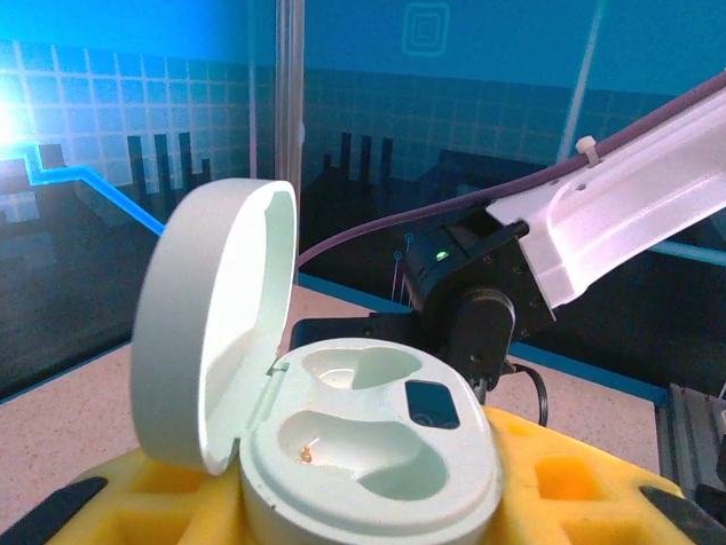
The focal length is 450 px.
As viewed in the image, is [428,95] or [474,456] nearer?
[474,456]

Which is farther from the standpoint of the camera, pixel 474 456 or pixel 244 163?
pixel 244 163

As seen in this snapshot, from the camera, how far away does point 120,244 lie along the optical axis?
64.7 centimetres

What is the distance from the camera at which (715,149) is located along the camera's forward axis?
0.706ft

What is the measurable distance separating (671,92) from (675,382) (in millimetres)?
418

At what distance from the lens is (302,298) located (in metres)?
0.852

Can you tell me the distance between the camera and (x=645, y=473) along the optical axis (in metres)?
0.063

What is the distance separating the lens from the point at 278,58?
810mm

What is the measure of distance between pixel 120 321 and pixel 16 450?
0.779 ft

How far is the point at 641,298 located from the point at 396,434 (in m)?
0.717

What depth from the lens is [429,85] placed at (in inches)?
28.39

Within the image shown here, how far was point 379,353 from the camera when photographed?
0.095m

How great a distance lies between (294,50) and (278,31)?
0.042 metres

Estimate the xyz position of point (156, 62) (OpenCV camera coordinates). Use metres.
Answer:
(-0.292, -0.296, 0.623)

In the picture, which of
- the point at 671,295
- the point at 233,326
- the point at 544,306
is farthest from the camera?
the point at 671,295

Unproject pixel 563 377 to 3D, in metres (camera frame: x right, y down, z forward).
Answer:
(0.304, 0.159, 0.670)

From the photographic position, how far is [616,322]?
0.683 metres

